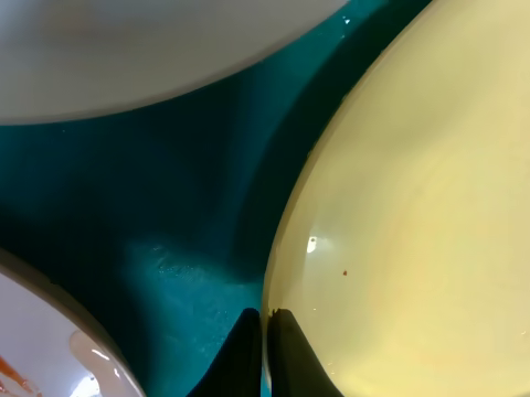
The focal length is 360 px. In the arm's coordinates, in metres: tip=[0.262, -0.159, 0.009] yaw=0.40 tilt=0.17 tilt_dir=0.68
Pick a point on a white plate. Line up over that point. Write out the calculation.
White plate: at (25, 61)
Spot straight below the gripper: (256, 292)
Offset right in the picture ≈ -0.047 m
Offset up in the picture ≈ 0.066 m
Picture right, in the arm's axes = (cos(yaw), sin(yaw)) = (cos(0.40), sin(0.40)) = (0.921, 0.389)
Picture up, in the arm's axes = (-sin(yaw), cos(yaw)) = (-0.389, 0.921)
Move = offset right × picture right + offset up × picture up = -0.047 × (0.921, 0.389) + 0.066 × (-0.389, 0.921) = (-0.069, 0.043) m
Target = tip + move = (0.262, -0.159) + (-0.069, 0.043) = (0.193, -0.116) m
Length of the move = √((-0.069)² + 0.043²) = 0.081 m
Lined up to begin with (within 0.02 m)? 0.081 ≥ 0.02, so no
